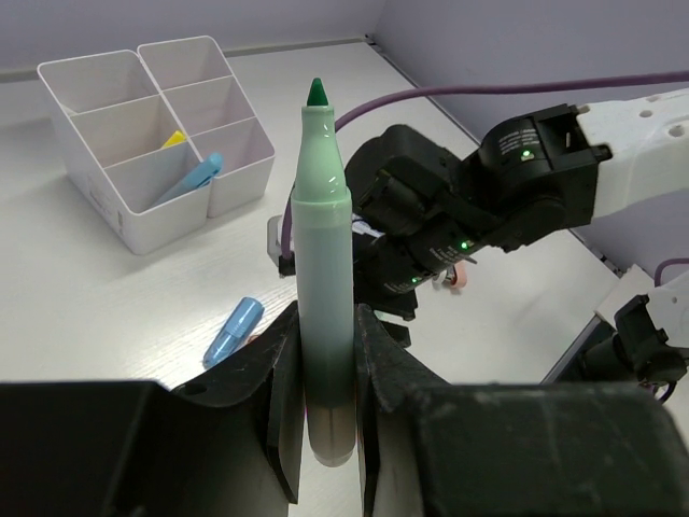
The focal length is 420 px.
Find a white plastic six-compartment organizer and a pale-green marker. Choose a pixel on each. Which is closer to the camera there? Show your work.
White plastic six-compartment organizer: at (132, 121), depth ~ 43.5 cm
Pale-green marker: at (321, 198), depth ~ 9.5 cm
Comparison: 9.5 < 43.5
Closer to the camera: pale-green marker
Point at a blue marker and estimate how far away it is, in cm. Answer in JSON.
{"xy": [248, 315], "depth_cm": 43.7}
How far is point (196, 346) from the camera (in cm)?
41.6
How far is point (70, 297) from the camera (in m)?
0.402
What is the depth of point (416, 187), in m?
0.289
